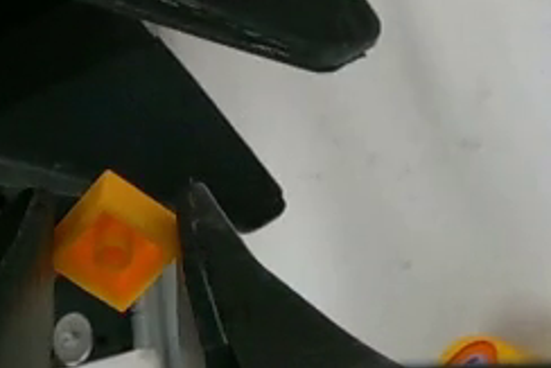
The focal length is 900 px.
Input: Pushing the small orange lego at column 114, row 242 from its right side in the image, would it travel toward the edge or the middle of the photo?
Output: the edge
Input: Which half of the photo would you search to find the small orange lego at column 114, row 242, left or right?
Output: left
